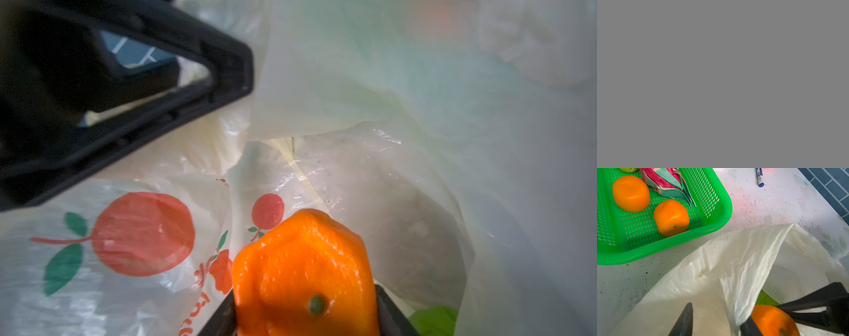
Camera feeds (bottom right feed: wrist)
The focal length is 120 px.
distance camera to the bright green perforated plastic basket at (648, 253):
17.7 cm
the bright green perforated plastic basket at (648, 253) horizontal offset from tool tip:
9.1 cm left
